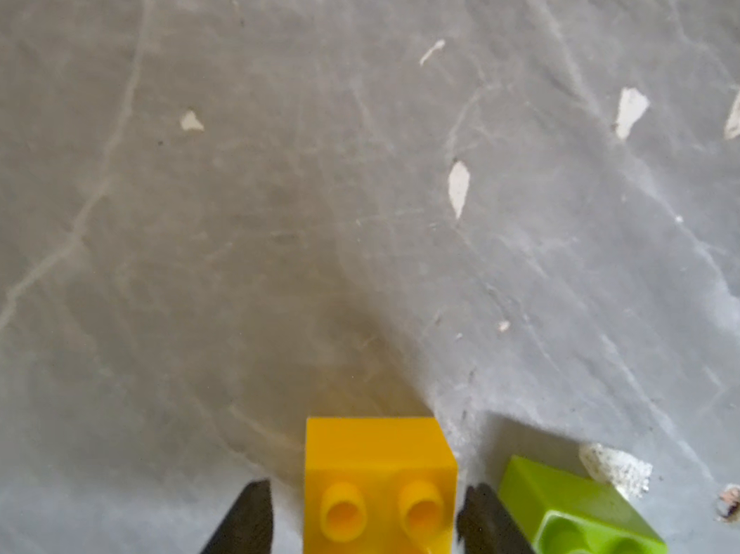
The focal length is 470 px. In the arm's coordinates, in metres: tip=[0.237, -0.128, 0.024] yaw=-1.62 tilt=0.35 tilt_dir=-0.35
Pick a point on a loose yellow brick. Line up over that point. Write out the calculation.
Loose yellow brick: at (376, 514)
Going straight down, the gripper lands at: (360, 511)
Gap right in the image ≈ 0.003 m
Gap up in the image ≈ 0.001 m
Image right, in the arm's axes = (cos(yaw), sin(yaw)) = (cos(-1.62), sin(-1.62)) = (-0.049, -0.999)
Image up, in the arm's axes = (-sin(yaw), cos(yaw)) = (0.999, -0.049)
Move = gap right · image right + gap up · image up = 0.003 · (-0.049, -0.999) + 0.001 · (0.999, -0.049) = (0.001, -0.003) m
New position = tip + move = (0.237, -0.128) + (0.001, -0.003) = (0.238, -0.131) m
Length of the move = √(0.001² + (-0.003)²) = 0.003 m
Lined up already (within 0.02 m)? 0.003 < 0.02, so yes
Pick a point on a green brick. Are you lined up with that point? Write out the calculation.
Green brick: at (587, 536)
Going straight down, the gripper lands at: (360, 511)
Gap right in the image ≈ 0.050 m
Gap up in the image ≈ -0.011 m
Image right, in the arm's axes = (cos(yaw), sin(yaw)) = (cos(-1.62), sin(-1.62)) = (-0.049, -0.999)
Image up, in the arm's axes = (-sin(yaw), cos(yaw)) = (0.999, -0.049)
Move = gap right · image right + gap up · image up = 0.050 · (-0.049, -0.999) + (-0.011) · (0.999, -0.049) = (-0.013, -0.049) m
New position = tip + move = (0.237, -0.128) + (-0.013, -0.049) = (0.224, -0.177) m
Length of the move = √((-0.013)² + (-0.049)²) = 0.051 m
Lined up (within 0.02 m)? 0.051 ≥ 0.02, so no
